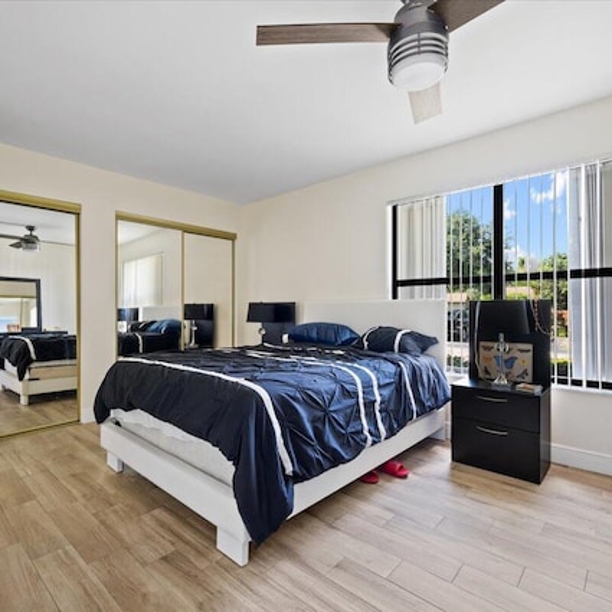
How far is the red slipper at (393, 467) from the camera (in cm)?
270.9
